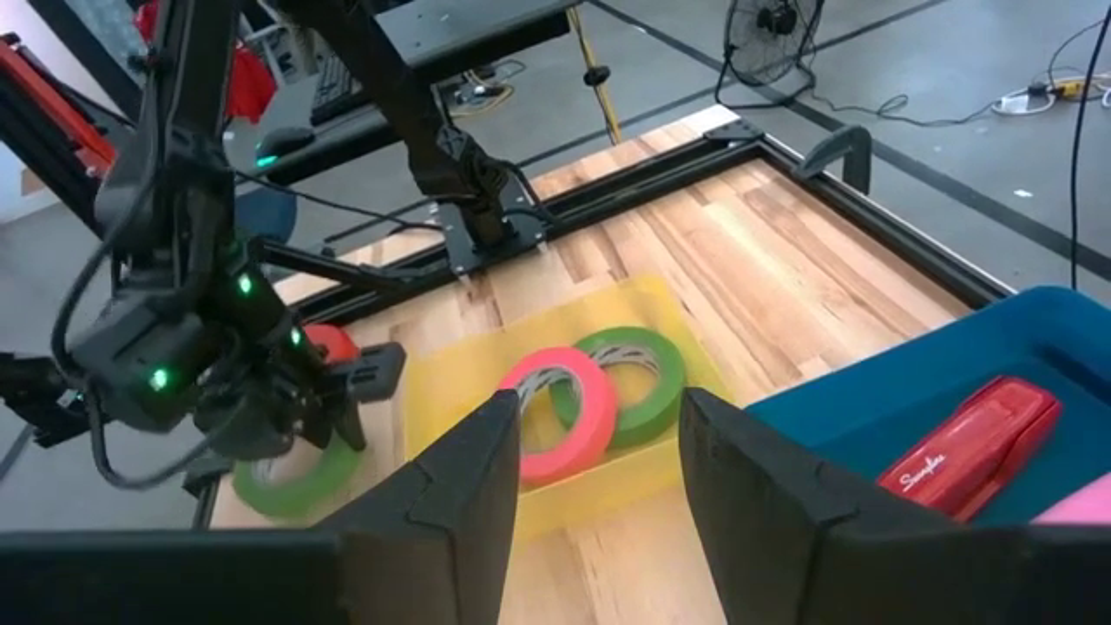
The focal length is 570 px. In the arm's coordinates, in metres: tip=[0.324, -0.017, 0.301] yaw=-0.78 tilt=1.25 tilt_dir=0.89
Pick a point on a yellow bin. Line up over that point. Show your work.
Yellow bin: pixel (417, 391)
Where the gripper would land: below the picture
Offset right in the picture ≈ -0.218 m
Offset up in the picture ≈ 0.285 m
Picture right, in the arm's axes = (cos(yaw), sin(yaw)) = (cos(-0.78), sin(-0.78)) = (0.711, -0.703)
Picture up, in the arm's axes = (-sin(yaw), cos(yaw)) = (0.703, 0.711)
Move = offset right × picture right + offset up × picture up = -0.218 × (0.711, -0.703) + 0.285 × (0.703, 0.711) = (0.045, 0.356) m
New position = tip + move = (0.324, -0.017) + (0.045, 0.356) = (0.369, 0.339) m
Distance to move = √(0.045² + 0.356²) = 0.359 m
Already lined up (within 0.02 m)? 0.359 ≥ 0.02, so no
